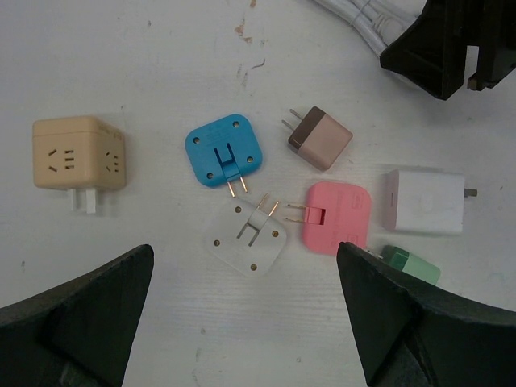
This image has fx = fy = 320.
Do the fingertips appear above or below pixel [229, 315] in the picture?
Above.
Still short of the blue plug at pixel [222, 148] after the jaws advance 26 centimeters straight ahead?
No.
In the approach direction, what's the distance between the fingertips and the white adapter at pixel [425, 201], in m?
About 0.09 meters.
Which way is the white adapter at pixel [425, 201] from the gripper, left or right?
Right.
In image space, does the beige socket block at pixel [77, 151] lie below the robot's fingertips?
No.
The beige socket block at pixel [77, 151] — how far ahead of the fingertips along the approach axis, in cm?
About 12 centimeters.
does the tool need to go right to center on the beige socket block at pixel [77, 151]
No.
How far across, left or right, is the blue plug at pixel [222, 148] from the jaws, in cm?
3 centimeters to the left.
